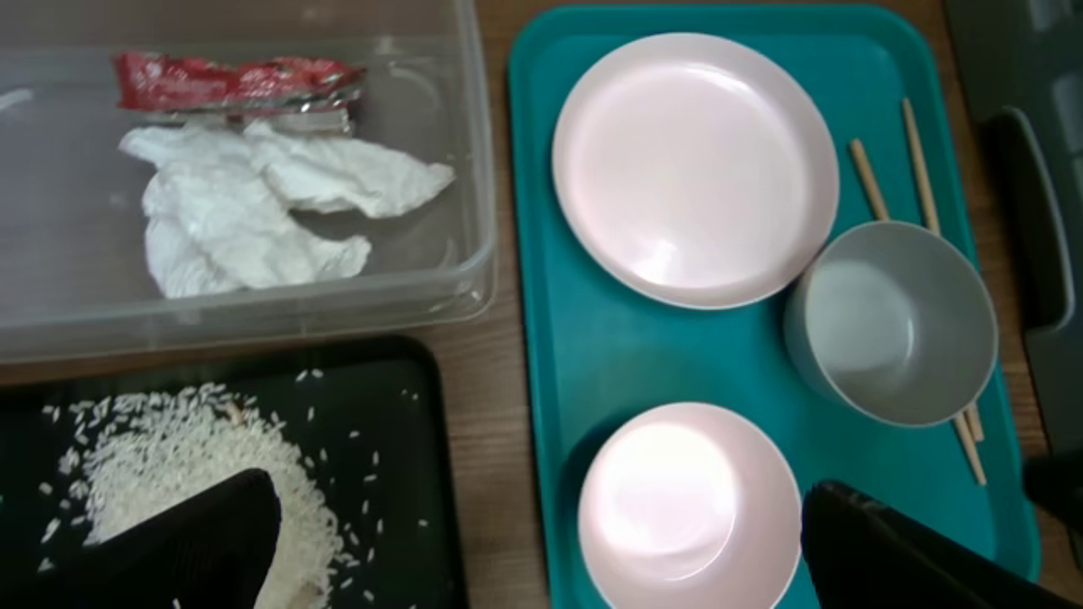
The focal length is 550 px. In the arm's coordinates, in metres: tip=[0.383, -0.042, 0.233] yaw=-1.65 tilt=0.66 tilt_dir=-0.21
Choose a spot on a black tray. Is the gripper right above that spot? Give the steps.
Black tray: pixel (374, 396)
Where the gripper would land: (497, 439)
Error right in the image ~ -0.073 m
Error up in the image ~ 0.023 m
Image right, in the arm's axes = (cos(yaw), sin(yaw)) = (cos(-1.65), sin(-1.65)) = (-0.079, -0.997)
Image up, in the arm's axes = (-sin(yaw), cos(yaw)) = (0.997, -0.079)
Move = error right * image right + error up * image up = -0.073 * (-0.079, -0.997) + 0.023 * (0.997, -0.079) = (0.029, 0.071) m
New position = tip + move = (0.383, -0.042) + (0.029, 0.071) = (0.412, 0.029) m
Distance to move = sqrt(0.029**2 + 0.071**2) = 0.077 m
Lined up (within 0.02 m)? 0.077 >= 0.02, so no
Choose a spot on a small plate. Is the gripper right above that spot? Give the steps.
Small plate: pixel (698, 163)
Where the gripper would land: (497, 439)
Error right in the image ~ 0.129 m
Error up in the image ~ 0.182 m
Image right, in the arm's axes = (cos(yaw), sin(yaw)) = (cos(-1.65), sin(-1.65)) = (-0.079, -0.997)
Image up, in the arm's axes = (-sin(yaw), cos(yaw)) = (0.997, -0.079)
Move = error right * image right + error up * image up = 0.129 * (-0.079, -0.997) + 0.182 * (0.997, -0.079) = (0.171, -0.143) m
New position = tip + move = (0.383, -0.042) + (0.171, -0.143) = (0.554, -0.185) m
Distance to move = sqrt(0.171**2 + (-0.143)**2) = 0.223 m
Lined up (within 0.02 m)? 0.223 >= 0.02, so no
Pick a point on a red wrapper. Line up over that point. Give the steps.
Red wrapper: pixel (186, 83)
Where the gripper would land: (497, 439)
Error right in the image ~ -0.176 m
Error up in the image ~ 0.189 m
Image right, in the arm's axes = (cos(yaw), sin(yaw)) = (cos(-1.65), sin(-1.65)) = (-0.079, -0.997)
Image up, in the arm's axes = (-sin(yaw), cos(yaw)) = (0.997, -0.079)
Move = error right * image right + error up * image up = -0.176 * (-0.079, -0.997) + 0.189 * (0.997, -0.079) = (0.202, 0.161) m
New position = tip + move = (0.383, -0.042) + (0.202, 0.161) = (0.585, 0.119) m
Distance to move = sqrt(0.202**2 + 0.161**2) = 0.258 m
Lined up to begin with (within 0.02 m)? 0.258 >= 0.02, so no
